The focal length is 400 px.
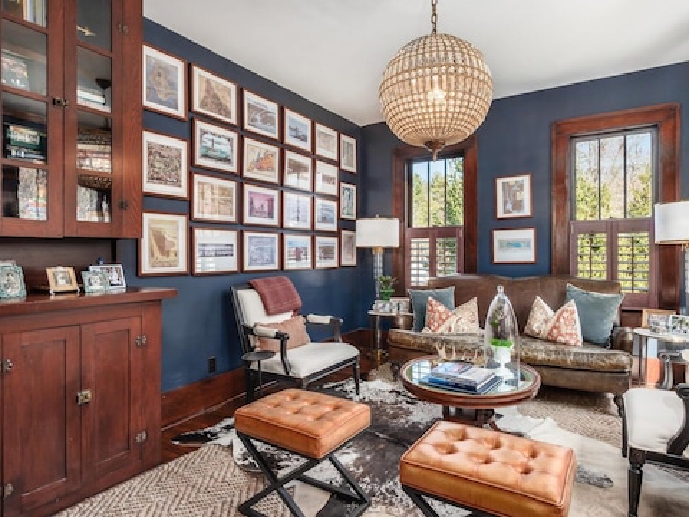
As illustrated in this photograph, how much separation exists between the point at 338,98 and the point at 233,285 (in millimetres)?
2362

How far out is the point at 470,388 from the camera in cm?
210

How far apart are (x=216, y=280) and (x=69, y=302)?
159cm

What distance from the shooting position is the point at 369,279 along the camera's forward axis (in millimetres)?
5469

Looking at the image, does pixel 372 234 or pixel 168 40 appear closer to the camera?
pixel 168 40

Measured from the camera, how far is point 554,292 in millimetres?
3869

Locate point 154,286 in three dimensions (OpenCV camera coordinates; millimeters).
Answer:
(-1409, 210, 3146)

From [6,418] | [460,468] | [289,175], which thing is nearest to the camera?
[460,468]

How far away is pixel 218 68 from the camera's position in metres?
3.62

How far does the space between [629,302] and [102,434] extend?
4428 mm

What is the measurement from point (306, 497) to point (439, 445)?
0.86m

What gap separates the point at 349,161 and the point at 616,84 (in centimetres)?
303

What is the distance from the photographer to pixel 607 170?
398cm

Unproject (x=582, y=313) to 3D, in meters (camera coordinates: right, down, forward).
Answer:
(2.17, 0.50, 3.53)

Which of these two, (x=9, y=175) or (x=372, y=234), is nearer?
(x=9, y=175)

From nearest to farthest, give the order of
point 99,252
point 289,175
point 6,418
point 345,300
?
point 6,418
point 99,252
point 289,175
point 345,300

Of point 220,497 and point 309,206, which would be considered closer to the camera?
point 220,497

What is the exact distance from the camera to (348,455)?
2.49 metres

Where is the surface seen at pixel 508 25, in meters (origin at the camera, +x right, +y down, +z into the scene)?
(1.26, -1.78, 3.00)

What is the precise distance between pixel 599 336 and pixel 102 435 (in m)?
3.70

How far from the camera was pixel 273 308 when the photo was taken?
3609 millimetres

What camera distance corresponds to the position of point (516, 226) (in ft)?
14.3

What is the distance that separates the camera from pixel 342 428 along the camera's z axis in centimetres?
187
